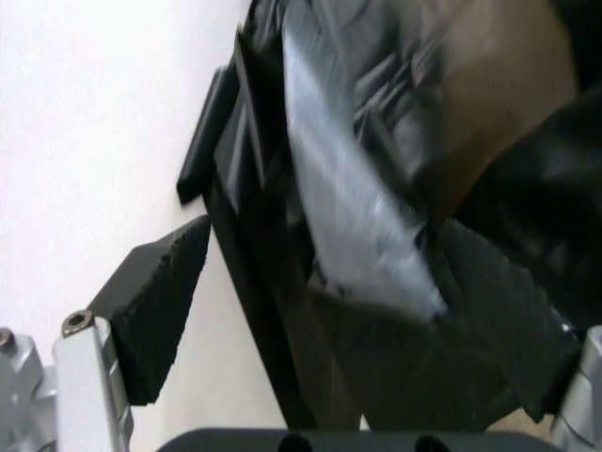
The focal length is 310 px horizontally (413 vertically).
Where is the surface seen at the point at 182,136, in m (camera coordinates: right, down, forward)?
(-0.084, -0.049, 0.221)

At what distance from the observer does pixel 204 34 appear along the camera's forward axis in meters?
0.227

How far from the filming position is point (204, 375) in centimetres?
24.3

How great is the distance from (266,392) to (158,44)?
0.233 metres

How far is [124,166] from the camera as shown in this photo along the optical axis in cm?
19.8

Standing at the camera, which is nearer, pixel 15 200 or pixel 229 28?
pixel 15 200

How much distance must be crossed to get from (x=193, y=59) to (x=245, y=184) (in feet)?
0.253

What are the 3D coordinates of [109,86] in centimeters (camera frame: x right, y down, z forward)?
(-11.9, -6.6, 18.9)

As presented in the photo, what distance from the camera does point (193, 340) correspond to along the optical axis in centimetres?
23.5

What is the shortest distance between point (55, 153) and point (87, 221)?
33mm

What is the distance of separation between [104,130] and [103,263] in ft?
0.206

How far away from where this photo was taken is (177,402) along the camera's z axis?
0.230 metres

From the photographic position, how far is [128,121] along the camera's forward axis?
0.648 ft

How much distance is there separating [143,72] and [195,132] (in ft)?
0.143

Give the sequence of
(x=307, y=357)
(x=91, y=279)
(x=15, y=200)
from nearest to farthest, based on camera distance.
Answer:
(x=15, y=200), (x=91, y=279), (x=307, y=357)

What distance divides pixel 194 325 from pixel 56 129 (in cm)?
13.1

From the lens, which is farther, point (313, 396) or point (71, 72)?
point (313, 396)

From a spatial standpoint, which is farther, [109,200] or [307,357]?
[307,357]

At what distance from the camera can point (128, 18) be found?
19.4 cm

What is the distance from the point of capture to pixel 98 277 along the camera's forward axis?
192 millimetres

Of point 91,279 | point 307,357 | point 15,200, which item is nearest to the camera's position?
point 15,200

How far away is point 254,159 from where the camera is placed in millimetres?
229

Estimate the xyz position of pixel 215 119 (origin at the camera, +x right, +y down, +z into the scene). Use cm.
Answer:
(-6.3, -6.1, 23.1)
